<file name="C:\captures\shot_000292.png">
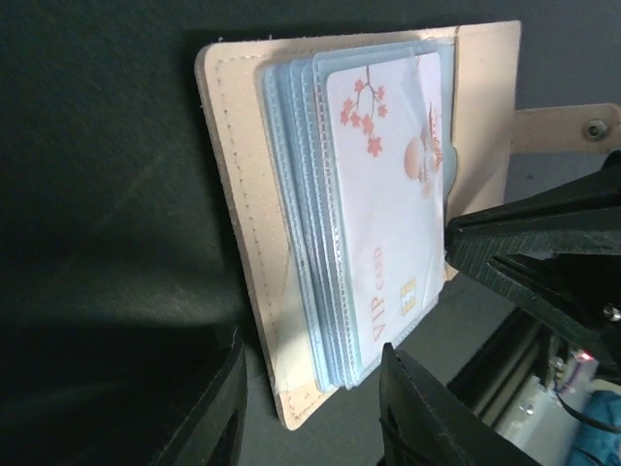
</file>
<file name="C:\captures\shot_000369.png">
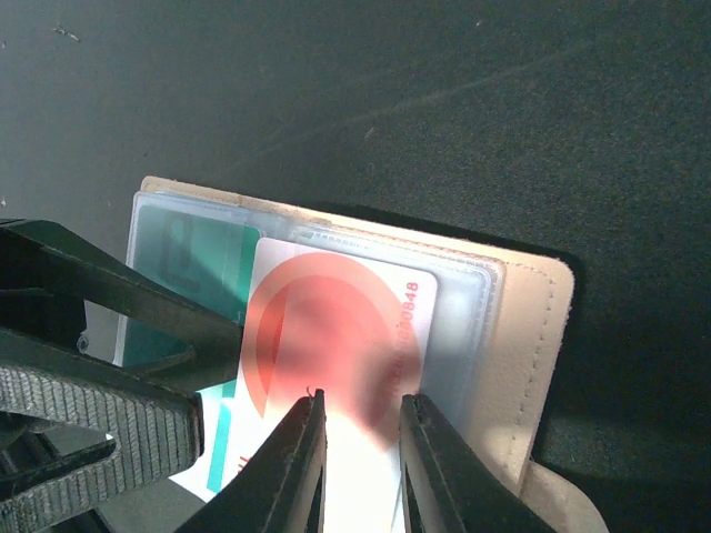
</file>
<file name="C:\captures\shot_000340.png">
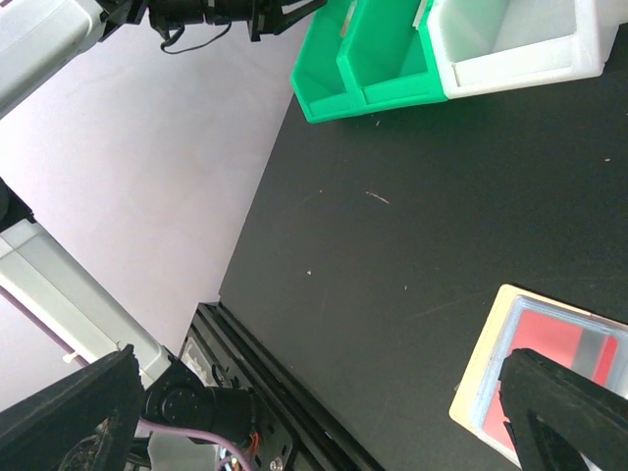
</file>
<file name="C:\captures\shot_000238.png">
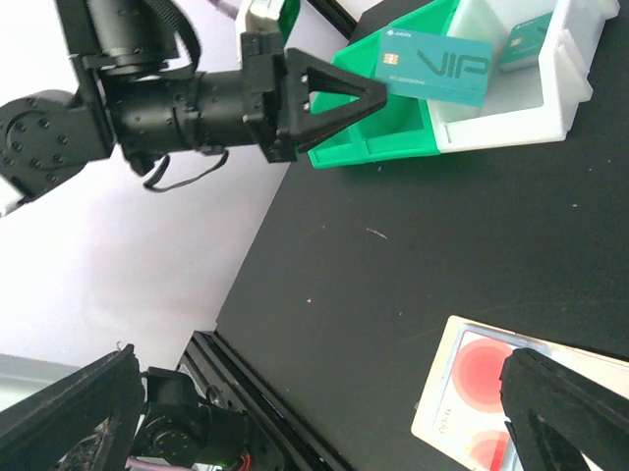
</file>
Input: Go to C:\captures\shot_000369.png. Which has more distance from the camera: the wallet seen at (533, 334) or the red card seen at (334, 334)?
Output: The more distant is the red card.
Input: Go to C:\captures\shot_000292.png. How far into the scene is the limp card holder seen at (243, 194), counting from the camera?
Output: Looks like 0.087 meters.
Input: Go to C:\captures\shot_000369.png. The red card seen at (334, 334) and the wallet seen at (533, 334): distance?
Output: About 0.046 meters, straight-line.
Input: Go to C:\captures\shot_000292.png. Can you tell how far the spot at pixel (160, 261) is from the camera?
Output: About 0.080 meters from the camera.
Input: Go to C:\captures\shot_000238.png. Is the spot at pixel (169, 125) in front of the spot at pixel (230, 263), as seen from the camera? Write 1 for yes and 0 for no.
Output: 1
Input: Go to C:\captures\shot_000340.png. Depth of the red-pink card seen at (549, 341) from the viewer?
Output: Depth: 0.235 meters.
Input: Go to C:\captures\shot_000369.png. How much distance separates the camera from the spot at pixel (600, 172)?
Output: Somewhere near 0.081 meters.
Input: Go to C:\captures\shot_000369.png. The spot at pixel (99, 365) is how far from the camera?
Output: Roughly 0.085 meters from the viewpoint.
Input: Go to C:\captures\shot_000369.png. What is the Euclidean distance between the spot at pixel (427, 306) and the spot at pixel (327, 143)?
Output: Close to 0.056 meters.
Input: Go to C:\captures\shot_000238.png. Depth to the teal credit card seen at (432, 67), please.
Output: The teal credit card seen at (432, 67) sits about 0.292 meters away.
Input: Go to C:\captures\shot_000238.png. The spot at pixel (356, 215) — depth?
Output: Maybe 0.516 meters.
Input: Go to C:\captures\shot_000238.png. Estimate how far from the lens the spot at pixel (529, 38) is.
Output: Close to 0.393 meters.
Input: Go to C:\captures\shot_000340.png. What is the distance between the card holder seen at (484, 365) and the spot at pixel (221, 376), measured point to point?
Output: Roughly 0.393 meters.
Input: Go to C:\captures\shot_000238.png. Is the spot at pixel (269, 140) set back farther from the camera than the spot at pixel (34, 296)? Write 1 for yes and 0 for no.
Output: 0
